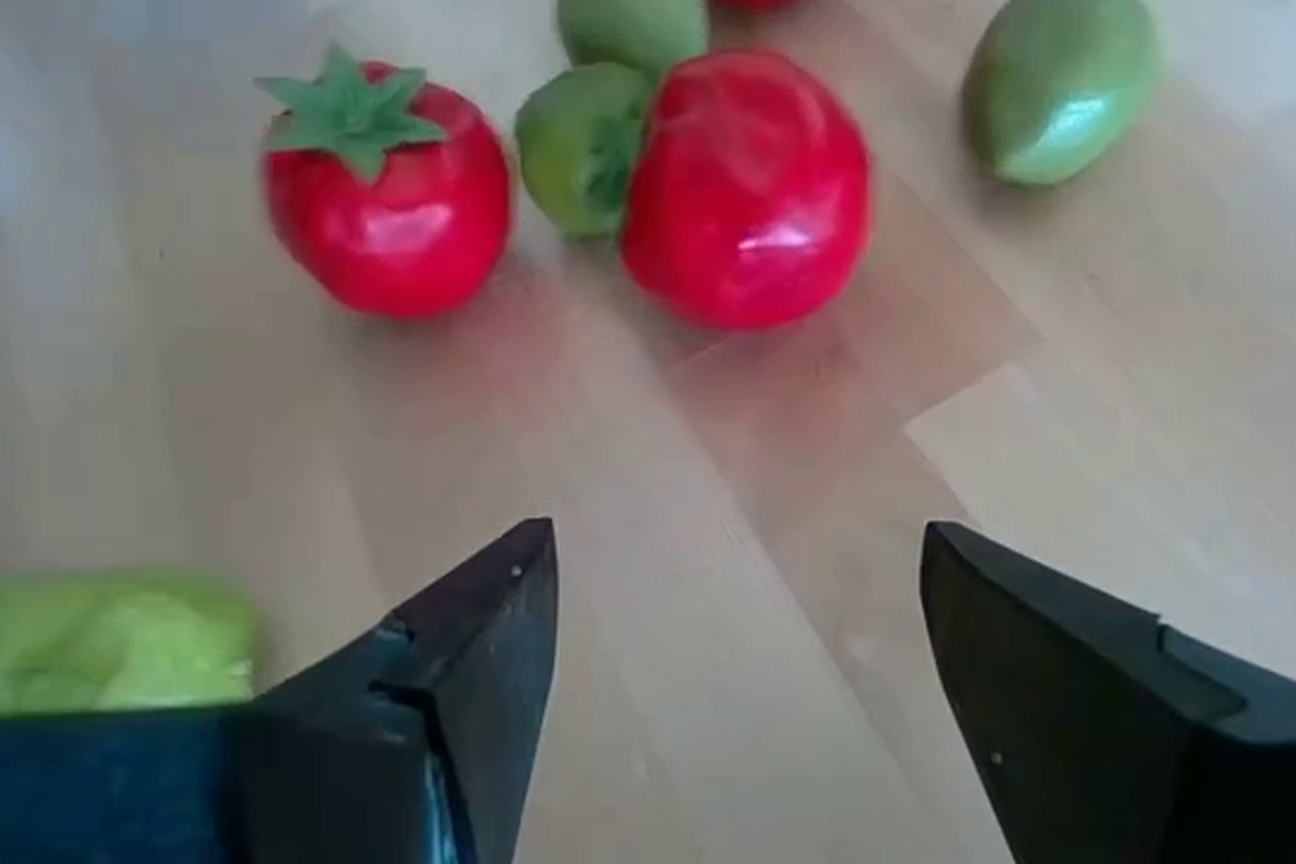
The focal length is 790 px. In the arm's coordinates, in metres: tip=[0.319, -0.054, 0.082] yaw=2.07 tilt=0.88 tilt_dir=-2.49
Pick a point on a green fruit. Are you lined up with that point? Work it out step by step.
Green fruit: at (1066, 58)
Going straight down, the gripper lands at: (786, 685)
Error right in the picture: about 0.086 m
Error up in the picture: about 0.148 m
Picture right, in the arm's axes = (cos(yaw), sin(yaw)) = (cos(2.07), sin(2.07)) = (-0.479, 0.878)
Picture up, in the arm's axes = (-sin(yaw), cos(yaw)) = (-0.878, -0.479)
Move = error right * picture right + error up * picture up = 0.086 * (-0.479, 0.878) + 0.148 * (-0.878, -0.479) = (-0.171, 0.005) m
Target = tip + move = (0.319, -0.054) + (-0.171, 0.005) = (0.148, -0.049) m
Length of the move = sqrt((-0.171)^2 + 0.005^2) = 0.171 m
Lined up (within 0.02 m)? 0.171 >= 0.02, so no
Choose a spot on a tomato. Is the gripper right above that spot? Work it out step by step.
Tomato: at (747, 224)
Going straight down, the gripper lands at: (786, 685)
Error right in the picture: about 0.000 m
Error up in the picture: about 0.092 m
Picture right, in the arm's axes = (cos(yaw), sin(yaw)) = (cos(2.07), sin(2.07)) = (-0.479, 0.878)
Picture up, in the arm's axes = (-sin(yaw), cos(yaw)) = (-0.878, -0.479)
Move = error right * picture right + error up * picture up = 0.000 * (-0.479, 0.878) + 0.092 * (-0.878, -0.479) = (-0.081, -0.044) m
Target = tip + move = (0.319, -0.054) + (-0.081, -0.044) = (0.238, -0.098) m
Length of the move = sqrt((-0.081)^2 + (-0.044)^2) = 0.092 m
Lined up (within 0.02 m)? 0.092 >= 0.02, so no
